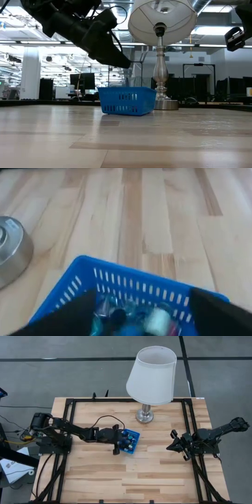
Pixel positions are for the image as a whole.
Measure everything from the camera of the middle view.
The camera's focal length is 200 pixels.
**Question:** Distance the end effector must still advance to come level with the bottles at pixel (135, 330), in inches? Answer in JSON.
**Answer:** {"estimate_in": 2.0}

